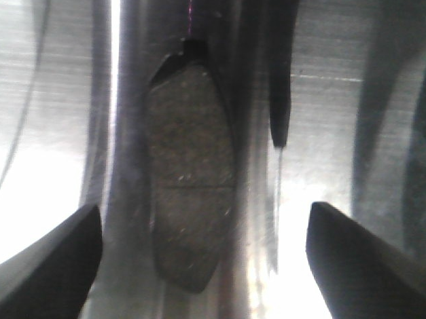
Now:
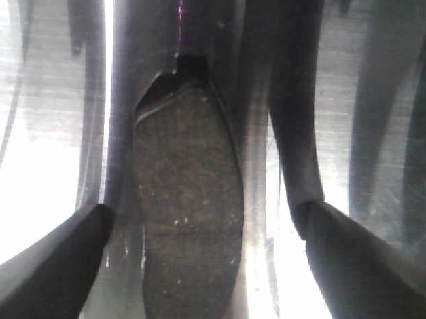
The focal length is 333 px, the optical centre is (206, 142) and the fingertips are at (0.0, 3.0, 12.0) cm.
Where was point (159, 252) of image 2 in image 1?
[166, 205]
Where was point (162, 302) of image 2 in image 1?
[167, 249]
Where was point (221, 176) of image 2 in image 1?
[218, 138]
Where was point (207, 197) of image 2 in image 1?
[206, 156]
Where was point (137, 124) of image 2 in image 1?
[151, 95]
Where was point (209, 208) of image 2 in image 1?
[208, 166]
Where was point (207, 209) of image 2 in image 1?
[206, 167]
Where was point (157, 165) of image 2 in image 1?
[166, 129]
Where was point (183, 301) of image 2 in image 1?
[185, 248]
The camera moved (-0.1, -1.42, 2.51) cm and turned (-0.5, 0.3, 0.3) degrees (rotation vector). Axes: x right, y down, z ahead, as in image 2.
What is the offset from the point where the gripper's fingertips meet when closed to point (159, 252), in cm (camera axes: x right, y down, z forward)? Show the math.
In image 1: (166, 205)
Lens distortion: small
With the camera's turn undone = (166, 205) rotated by (0.5, -0.3, -0.3) degrees = (165, 202)
Disparity in y = 202 - 252 = -50 px
Pixels from centre = 202 - 142 = 60 px
Depth = (focal length · move down - pixels from centre · move ahead) / disparity = (333 · (-1.42) - 60 · 2.51) / (-50) = (-472.86 - 150.6) / (-50) = -623.46 / (-50) = 12.5 cm
Right of the camera = (x - centre x) · depth / focal length = (159 - 206) · 12.5 / 333 = -1.8 cm
Down from the camera = (y - centre y) · depth / focal length = (252 - 142) · 12.5 / 333 = 4.1 cm
From the fingertips = (right, down, depth) - fingertips = (-1.8, 4.1, 12.5) - (0.0, 3.0, 12.0) = (-1.8, 1.1, 0.5) cm
Would closing now pinch that exact spot? maybe
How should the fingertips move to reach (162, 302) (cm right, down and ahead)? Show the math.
In image 1: (167, 249)
Lens distortion: small
With the camera's turn undone = (167, 249) rotated by (0.5, -0.3, -0.3) degrees = (166, 246)
Disparity in y = 246 - 302 = -56 px
Pixels from centre = 246 - 142 = 104 px
Depth = (focal length · move down - pixels from centre · move ahead) / disparity = (333 · (-1.42) - 104 · 2.51) / (-56) = (-472.86 - 261.04) / (-56) = -733.9 / (-56) = 13.1 cm
Right of the camera = (x - centre x) · depth / focal length = (162 - 206) · 13.1 / 333 = -1.7 cm
Down from the camera = (y - centre y) · depth / focal length = (302 - 142) · 13.1 / 333 = 6.3 cm
From the fingertips = (right, down, depth) - fingertips = (-1.7, 6.3, 13.1) - (0.0, 3.0, 12.0) = (-1.7, 3.3, 1.1) cm
Would closing now pinch that exact spot? no
